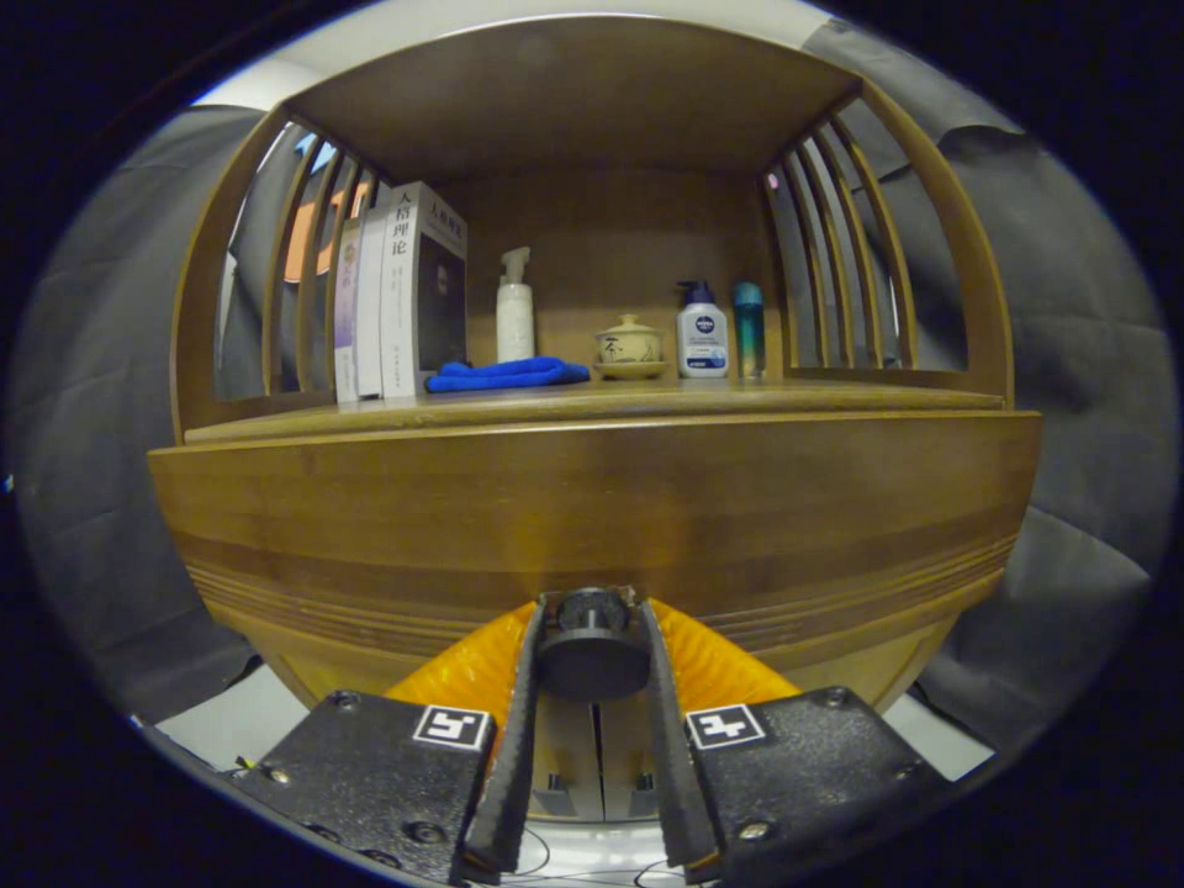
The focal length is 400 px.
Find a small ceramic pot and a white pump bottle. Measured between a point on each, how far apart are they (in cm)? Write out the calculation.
Small ceramic pot: at (628, 343), depth ≈ 40.3 cm
White pump bottle: at (513, 304), depth ≈ 42.2 cm
Difference across the image ≈ 14.4 cm
Depth difference = 42.2 − 40.3 = 1.9 cm
Distance = √(difference across the image² + depth difference²) = √(14.4² + 1.9²) = 14.5 cm
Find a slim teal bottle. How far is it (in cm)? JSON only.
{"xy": [749, 294], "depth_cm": 43.1}
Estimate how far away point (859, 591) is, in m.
0.14
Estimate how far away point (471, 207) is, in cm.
42.8
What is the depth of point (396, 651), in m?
0.15
